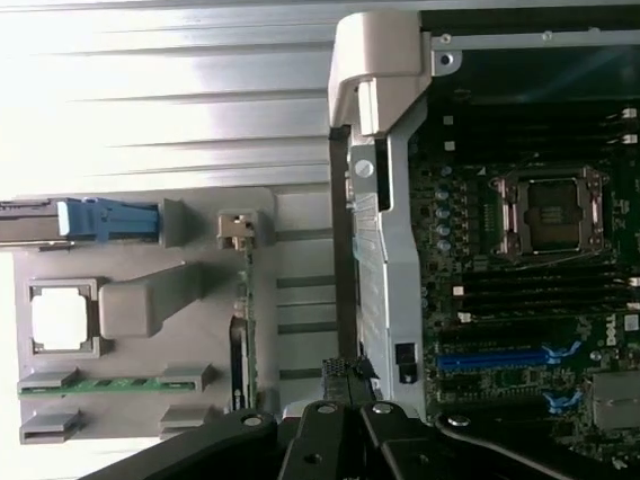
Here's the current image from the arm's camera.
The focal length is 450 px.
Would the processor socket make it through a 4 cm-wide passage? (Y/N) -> N
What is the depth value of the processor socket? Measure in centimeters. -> 36.2 cm
